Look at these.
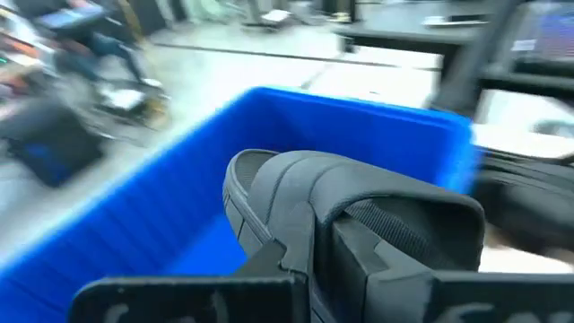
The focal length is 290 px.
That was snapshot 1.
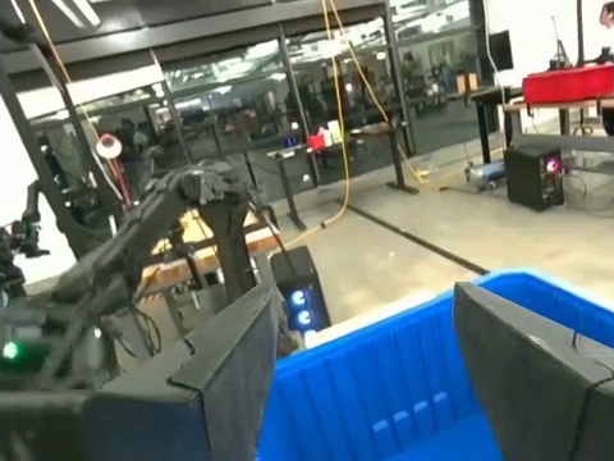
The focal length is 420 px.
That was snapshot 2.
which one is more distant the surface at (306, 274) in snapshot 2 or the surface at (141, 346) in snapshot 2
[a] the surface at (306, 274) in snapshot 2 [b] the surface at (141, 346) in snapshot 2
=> a
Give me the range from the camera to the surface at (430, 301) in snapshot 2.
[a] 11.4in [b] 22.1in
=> b
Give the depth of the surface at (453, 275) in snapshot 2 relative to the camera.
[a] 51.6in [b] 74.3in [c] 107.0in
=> c
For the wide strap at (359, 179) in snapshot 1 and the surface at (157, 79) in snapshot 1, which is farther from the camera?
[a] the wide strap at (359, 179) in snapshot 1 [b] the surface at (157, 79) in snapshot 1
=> b
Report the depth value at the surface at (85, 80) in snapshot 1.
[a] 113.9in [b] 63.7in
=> a
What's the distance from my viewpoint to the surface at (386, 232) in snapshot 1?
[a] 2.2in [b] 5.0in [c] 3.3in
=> b
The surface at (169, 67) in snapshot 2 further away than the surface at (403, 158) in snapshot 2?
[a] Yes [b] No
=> b
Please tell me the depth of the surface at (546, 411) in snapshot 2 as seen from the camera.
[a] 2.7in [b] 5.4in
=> a
